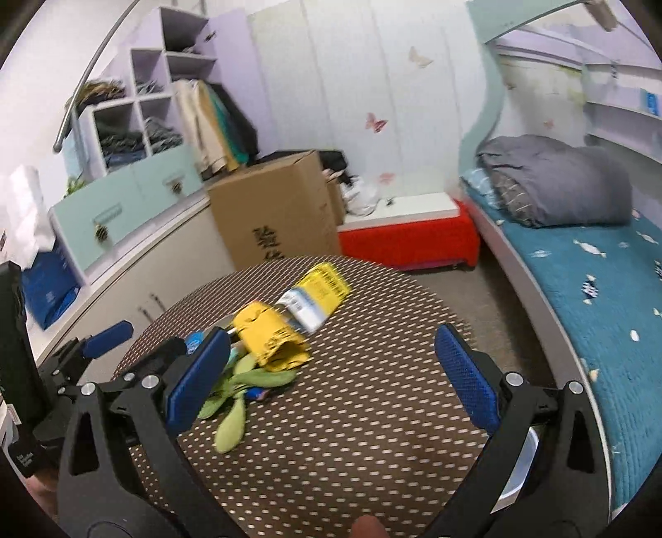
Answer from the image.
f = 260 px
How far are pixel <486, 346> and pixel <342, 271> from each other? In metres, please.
~0.898 m
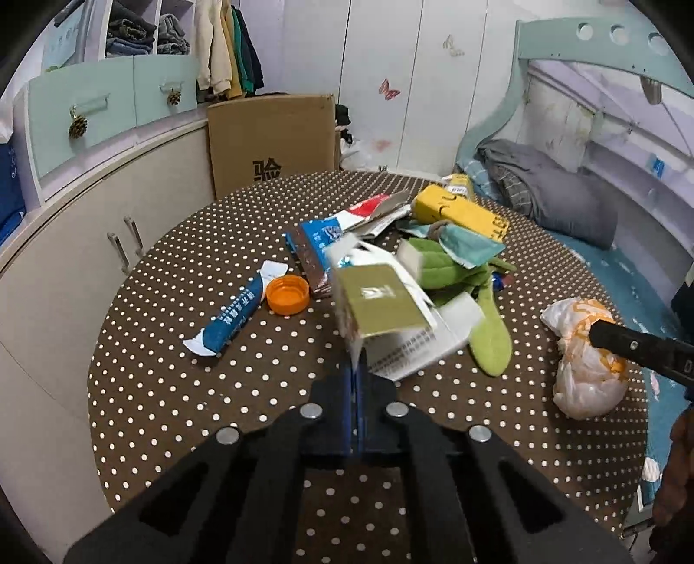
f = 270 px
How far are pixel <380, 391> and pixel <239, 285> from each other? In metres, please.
~0.154 m
